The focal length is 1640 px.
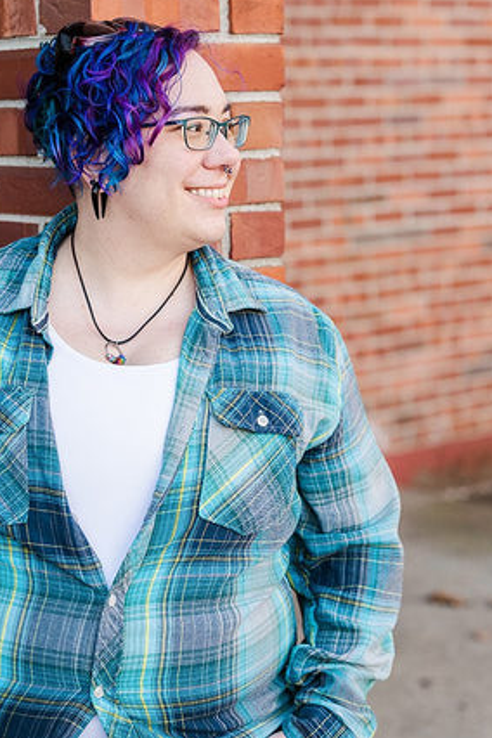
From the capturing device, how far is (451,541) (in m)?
6.78

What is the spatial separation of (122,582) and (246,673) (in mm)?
240

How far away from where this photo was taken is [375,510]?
7.46ft

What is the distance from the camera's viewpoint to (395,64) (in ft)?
23.3

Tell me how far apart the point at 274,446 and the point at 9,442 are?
0.35 metres

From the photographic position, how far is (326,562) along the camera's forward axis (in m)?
2.30

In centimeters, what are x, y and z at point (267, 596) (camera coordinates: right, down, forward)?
(3, 31, 226)

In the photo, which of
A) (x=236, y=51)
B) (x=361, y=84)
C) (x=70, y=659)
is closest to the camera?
(x=70, y=659)

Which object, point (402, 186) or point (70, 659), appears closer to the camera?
point (70, 659)

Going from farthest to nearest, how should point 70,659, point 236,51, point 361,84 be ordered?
point 361,84, point 236,51, point 70,659

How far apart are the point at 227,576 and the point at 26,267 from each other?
1.65 feet

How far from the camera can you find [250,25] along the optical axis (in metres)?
2.77

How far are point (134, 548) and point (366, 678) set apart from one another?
41 cm

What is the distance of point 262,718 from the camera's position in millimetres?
2252

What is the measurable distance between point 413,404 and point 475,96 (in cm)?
142

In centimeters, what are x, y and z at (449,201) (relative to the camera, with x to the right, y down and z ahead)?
(91, -75, 742)

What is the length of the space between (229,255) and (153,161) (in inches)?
25.0

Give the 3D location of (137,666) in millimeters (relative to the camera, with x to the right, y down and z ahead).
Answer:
(-140, 384, 2113)

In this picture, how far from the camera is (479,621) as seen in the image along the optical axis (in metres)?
5.74

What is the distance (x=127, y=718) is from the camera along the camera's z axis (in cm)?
211

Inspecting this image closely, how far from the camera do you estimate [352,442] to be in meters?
2.25

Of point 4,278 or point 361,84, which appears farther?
point 361,84

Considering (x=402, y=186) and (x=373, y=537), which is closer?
(x=373, y=537)
